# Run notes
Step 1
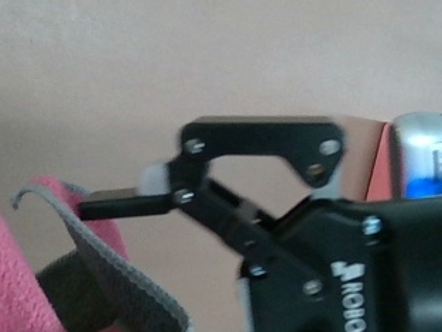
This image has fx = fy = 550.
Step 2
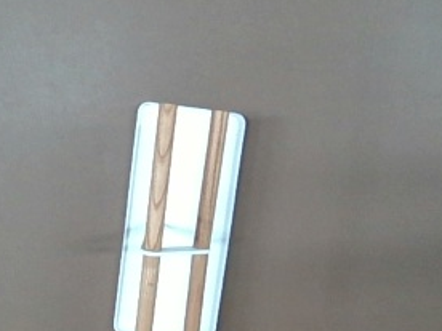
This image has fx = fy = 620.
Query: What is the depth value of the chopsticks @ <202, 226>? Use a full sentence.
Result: From where the picture was taken, the chopsticks @ <202, 226> are about 0.572 meters away.
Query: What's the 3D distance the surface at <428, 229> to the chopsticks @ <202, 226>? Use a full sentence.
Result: The straight-line distance between the surface at <428, 229> and the chopsticks @ <202, 226> is 0.236 meters.
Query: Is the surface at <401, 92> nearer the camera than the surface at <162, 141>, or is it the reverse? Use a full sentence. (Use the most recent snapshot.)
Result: Between the surface at <401, 92> and the surface at <162, 141>, the one closer to the camera is the surface at <162, 141>.
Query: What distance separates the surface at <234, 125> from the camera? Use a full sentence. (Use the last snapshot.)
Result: The z-distance from the camera to the surface at <234, 125> is 0.610 meters.
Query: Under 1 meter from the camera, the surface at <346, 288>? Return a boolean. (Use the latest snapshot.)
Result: True
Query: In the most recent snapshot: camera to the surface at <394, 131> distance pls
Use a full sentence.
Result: The surface at <394, 131> appears at a camera distance of 0.629 meters.
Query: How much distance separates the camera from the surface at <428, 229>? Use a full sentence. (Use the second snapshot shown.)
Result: From where the picture was taken, the surface at <428, 229> is about 0.637 meters away.
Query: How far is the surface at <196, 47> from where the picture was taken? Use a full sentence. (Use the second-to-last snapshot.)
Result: The surface at <196, 47> sits 0.663 meters from the camera.
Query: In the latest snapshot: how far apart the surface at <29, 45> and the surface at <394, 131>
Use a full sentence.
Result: The direct distance between the surface at <29, 45> and the surface at <394, 131> works out to 0.369 meters.
